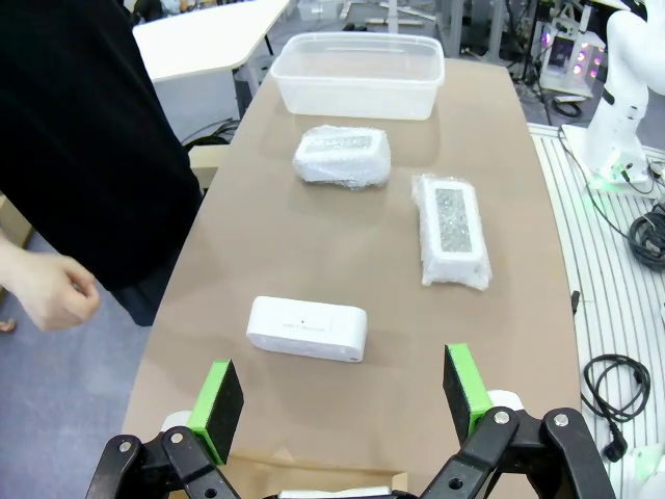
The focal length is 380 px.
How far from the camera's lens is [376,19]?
293.9 centimetres

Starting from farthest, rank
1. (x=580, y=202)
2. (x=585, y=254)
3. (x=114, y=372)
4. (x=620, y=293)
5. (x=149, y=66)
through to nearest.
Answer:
1. (x=114, y=372)
2. (x=149, y=66)
3. (x=580, y=202)
4. (x=585, y=254)
5. (x=620, y=293)

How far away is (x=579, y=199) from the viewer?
74.1cm

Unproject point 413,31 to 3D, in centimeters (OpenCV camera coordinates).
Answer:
(64.4, -186.1, 273.1)

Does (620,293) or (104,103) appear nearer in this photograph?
(104,103)

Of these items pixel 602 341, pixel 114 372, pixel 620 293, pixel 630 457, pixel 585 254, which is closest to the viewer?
pixel 630 457

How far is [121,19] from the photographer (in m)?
0.446

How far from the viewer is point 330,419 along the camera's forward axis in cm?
42.0

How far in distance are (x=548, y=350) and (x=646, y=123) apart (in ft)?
9.438

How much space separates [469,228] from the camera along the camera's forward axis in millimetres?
487

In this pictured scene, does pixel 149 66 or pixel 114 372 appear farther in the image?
pixel 114 372

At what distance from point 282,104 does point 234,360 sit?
550mm

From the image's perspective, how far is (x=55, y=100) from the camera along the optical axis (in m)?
0.378

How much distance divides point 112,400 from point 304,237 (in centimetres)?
134.3

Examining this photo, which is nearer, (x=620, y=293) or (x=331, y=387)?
(x=331, y=387)

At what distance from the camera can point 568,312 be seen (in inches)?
18.21

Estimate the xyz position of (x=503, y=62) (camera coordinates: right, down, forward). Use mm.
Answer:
(1118, -1282, 2127)

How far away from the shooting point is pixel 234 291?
20.62 inches

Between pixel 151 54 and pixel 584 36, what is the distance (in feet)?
8.466

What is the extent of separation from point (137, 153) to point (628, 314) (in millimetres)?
942

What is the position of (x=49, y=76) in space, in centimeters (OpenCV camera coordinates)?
(-37.5, -23.4, 35.1)

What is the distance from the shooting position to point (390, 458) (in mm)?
388

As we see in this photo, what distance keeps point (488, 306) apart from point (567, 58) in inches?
100.39
